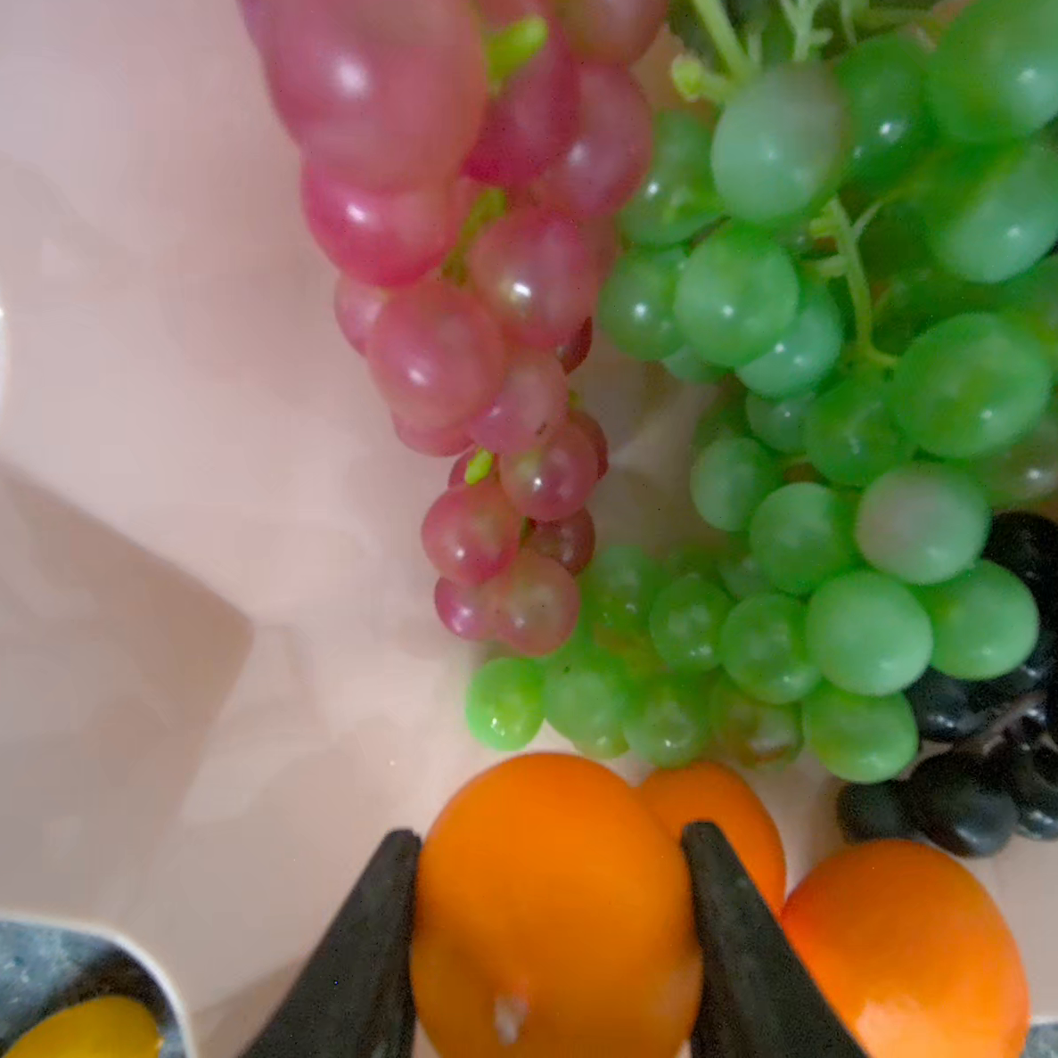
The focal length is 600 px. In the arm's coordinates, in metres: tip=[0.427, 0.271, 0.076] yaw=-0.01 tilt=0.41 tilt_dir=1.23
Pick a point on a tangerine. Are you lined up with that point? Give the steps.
Tangerine: pixel (558, 963)
Spot straight below the gripper: (547, 859)
Gap right in the image ≈ -0.002 m
Gap up in the image ≈ 0.003 m
Image right, in the arm's axes = (cos(yaw), sin(yaw)) = (cos(-0.01), sin(-0.01)) = (1.000, -0.010)
Image up, in the arm's axes = (-sin(yaw), cos(yaw)) = (0.010, 1.000)
Move = gap right × image right + gap up × image up = -0.002 × (1.000, -0.010) + 0.003 × (0.010, 1.000) = (-0.002, 0.003) m
Target = tip + move = (0.427, 0.271) + (-0.002, 0.003) = (0.425, 0.274) m
Length of the move = √((-0.002)² + 0.003²) = 0.004 m
Lined up (within 0.02 m)? 0.004 < 0.02, so yes
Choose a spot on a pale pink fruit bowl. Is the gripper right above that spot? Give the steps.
Pale pink fruit bowl: pixel (124, 707)
Spot straight below the gripper: (547, 859)
Gap right in the image ≈ -0.067 m
Gap up in the image ≈ 0.021 m
Image right, in the arm's axes = (cos(yaw), sin(yaw)) = (cos(-0.01), sin(-0.01)) = (1.000, -0.010)
Image up, in the arm's axes = (-sin(yaw), cos(yaw)) = (0.010, 1.000)
Move = gap right × image right + gap up × image up = -0.067 × (1.000, -0.010) + 0.021 × (0.010, 1.000) = (-0.067, 0.022) m
Target = tip + move = (0.427, 0.271) + (-0.067, 0.022) = (0.360, 0.293) m
Length of the move = √((-0.067)² + 0.022²) = 0.071 m
Lined up (within 0.02 m)? 0.071 ≥ 0.02, so no
